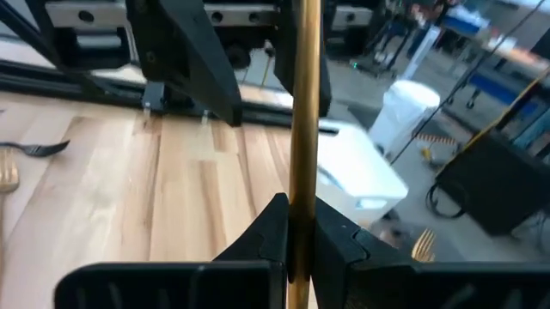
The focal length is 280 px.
Tell which is farther away: the surface at column 475, row 222 or the surface at column 206, row 167. Answer in JSON.
Answer: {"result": "surface at column 475, row 222"}
Find the distance between the surface at column 468, row 159 and the camera. Report lengths in centimetres. Answer in JSON.
Answer: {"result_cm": 208.5}
how far away is the surface at column 179, row 22 from the camera in this shot
Report lengths in centimetres. Answer in JSON.
Answer: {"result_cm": 11.2}
What's nearer the camera in this picture, the surface at column 153, row 216 or the surface at column 376, row 105? Answer in JSON.
Answer: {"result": "surface at column 153, row 216"}
